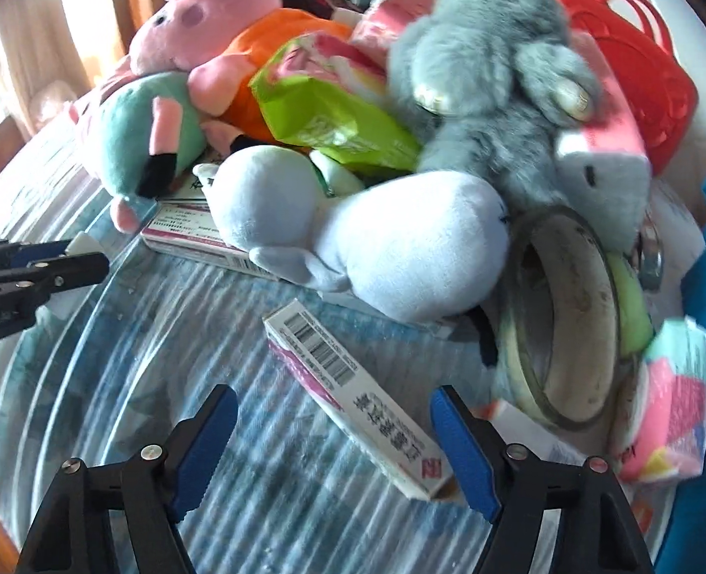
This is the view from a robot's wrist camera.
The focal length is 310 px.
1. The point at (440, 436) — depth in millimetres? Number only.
102
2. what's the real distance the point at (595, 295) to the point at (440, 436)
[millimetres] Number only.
105
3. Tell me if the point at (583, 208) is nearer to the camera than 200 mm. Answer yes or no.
Yes.
